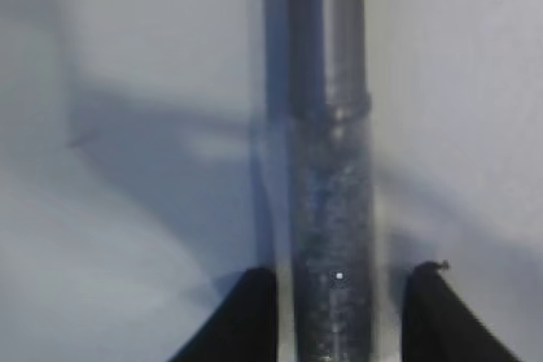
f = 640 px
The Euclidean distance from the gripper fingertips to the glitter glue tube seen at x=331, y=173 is 31 mm.
